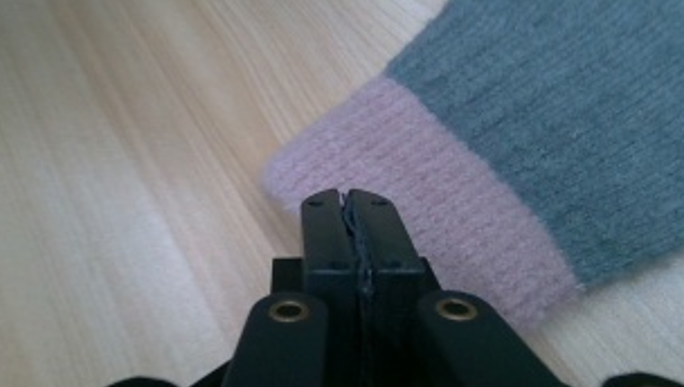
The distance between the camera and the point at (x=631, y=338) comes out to 134 mm.
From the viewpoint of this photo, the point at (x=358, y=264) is 80 mm away.
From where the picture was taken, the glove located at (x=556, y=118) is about 149 mm away.
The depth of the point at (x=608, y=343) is 134 mm.
